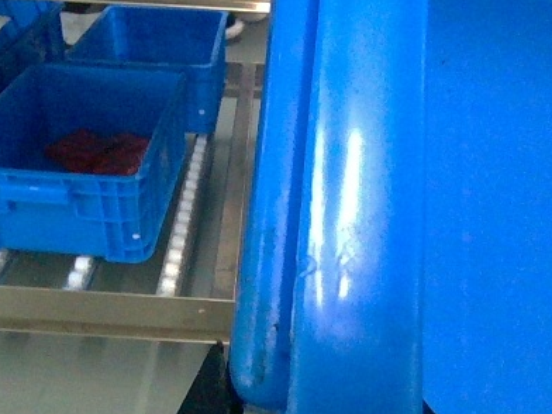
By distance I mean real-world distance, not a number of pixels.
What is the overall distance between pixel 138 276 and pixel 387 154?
91.3 cm

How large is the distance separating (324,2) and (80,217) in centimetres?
82.7

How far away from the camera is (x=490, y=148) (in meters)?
0.257

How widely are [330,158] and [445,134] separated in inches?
8.19

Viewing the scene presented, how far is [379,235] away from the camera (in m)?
0.069

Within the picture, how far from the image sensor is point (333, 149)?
7.4 cm

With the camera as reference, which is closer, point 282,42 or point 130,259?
point 282,42

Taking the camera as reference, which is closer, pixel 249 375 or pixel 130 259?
pixel 249 375

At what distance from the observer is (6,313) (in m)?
0.845

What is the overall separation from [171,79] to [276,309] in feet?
3.643

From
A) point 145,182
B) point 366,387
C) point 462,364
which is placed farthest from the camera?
point 145,182

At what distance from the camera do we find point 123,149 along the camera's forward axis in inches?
45.21

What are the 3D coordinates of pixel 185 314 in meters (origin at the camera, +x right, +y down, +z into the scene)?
(-0.137, 0.163, 0.847)

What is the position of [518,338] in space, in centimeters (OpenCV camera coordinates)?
(9.6, 5.2, 22.6)

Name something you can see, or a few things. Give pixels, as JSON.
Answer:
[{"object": "smaller blue box", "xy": [61, 168]}]

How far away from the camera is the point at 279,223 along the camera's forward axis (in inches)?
2.92

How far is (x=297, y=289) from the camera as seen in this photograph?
0.070 metres

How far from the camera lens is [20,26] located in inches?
47.36
